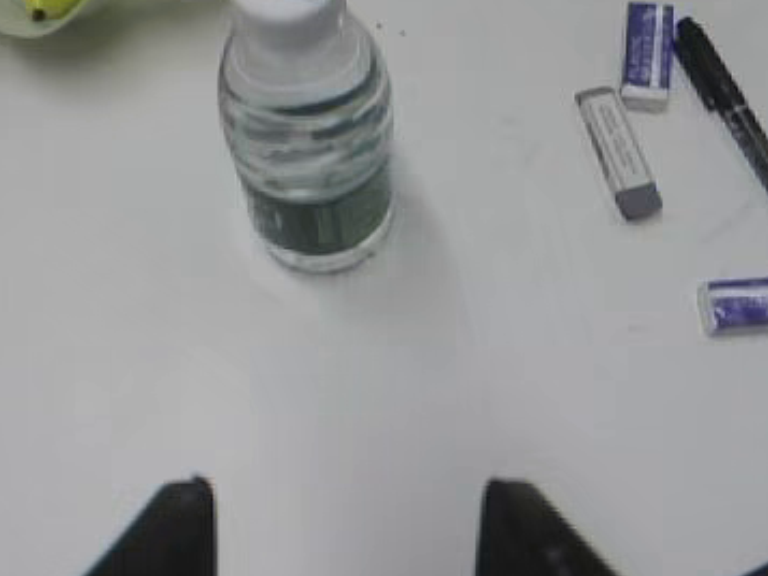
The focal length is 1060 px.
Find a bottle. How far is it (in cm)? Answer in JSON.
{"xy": [302, 76], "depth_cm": 31.5}
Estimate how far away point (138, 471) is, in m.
0.418
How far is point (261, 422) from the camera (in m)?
0.422
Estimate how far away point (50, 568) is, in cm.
40.6
